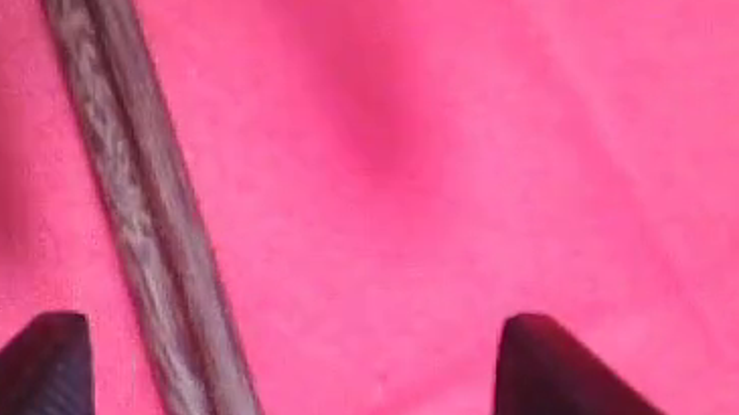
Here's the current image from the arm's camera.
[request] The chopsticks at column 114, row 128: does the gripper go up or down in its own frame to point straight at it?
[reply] Move up.
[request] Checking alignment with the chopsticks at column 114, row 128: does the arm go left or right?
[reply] From what I can see, left.
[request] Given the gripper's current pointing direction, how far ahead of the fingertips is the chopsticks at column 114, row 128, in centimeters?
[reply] 2.1cm from the fingertips.
